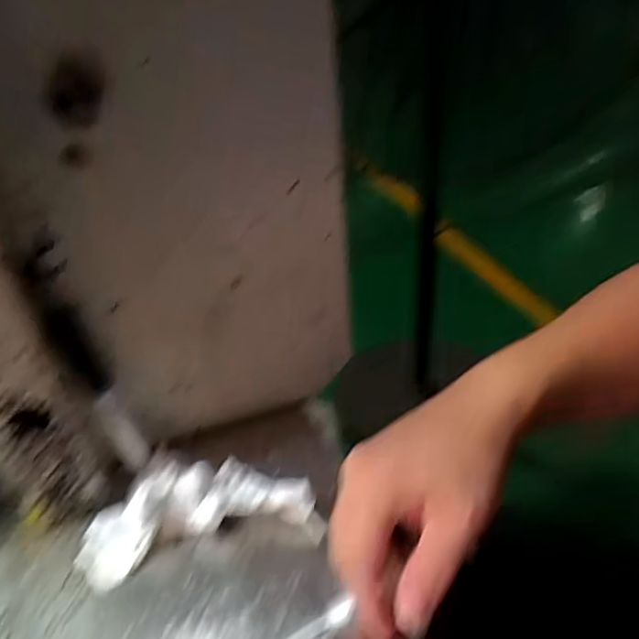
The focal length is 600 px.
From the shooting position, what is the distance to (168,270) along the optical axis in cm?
37.3

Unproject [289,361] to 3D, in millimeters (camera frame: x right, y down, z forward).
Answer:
(-22, 31, 443)

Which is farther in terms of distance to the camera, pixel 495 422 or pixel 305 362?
pixel 305 362

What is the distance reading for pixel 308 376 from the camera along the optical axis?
45.5 cm

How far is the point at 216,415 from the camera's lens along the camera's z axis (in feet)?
1.470

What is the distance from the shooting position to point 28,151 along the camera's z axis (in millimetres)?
302

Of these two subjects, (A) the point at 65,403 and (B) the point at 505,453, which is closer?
(B) the point at 505,453

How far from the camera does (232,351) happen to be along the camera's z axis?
42.5 cm

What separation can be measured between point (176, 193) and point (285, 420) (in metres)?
0.205

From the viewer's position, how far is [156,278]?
37.3 centimetres

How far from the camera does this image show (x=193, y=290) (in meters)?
0.388

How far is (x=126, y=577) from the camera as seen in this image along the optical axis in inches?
14.41

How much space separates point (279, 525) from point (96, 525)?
11.7 centimetres

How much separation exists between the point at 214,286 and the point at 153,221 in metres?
0.062

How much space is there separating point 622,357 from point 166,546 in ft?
0.975

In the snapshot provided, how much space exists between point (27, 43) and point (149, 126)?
63 mm

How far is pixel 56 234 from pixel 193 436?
0.186 m

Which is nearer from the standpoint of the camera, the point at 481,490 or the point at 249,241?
the point at 481,490

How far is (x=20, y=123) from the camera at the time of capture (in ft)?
0.963

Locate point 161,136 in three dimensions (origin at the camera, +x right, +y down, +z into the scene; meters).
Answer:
(-0.082, -0.095, 0.313)

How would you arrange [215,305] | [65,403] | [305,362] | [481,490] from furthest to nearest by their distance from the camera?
[305,362] > [215,305] > [65,403] > [481,490]

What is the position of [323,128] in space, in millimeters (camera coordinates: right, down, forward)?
(2, -105, 331)

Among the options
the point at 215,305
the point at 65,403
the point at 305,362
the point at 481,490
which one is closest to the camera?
the point at 481,490
